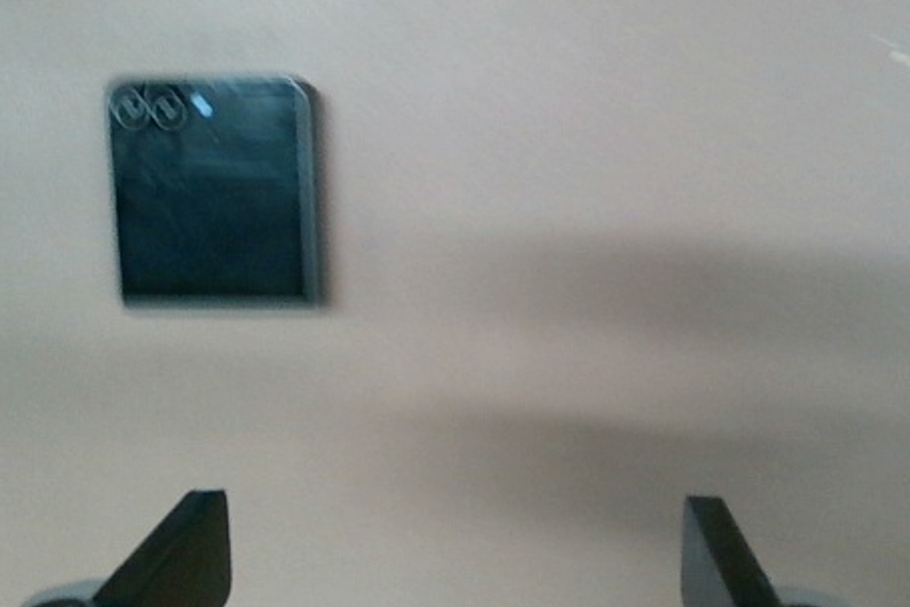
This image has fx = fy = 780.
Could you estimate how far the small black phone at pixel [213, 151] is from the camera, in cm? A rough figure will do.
The depth is 28 cm.
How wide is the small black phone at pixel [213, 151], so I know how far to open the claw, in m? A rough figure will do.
My estimate is 0.08 m.
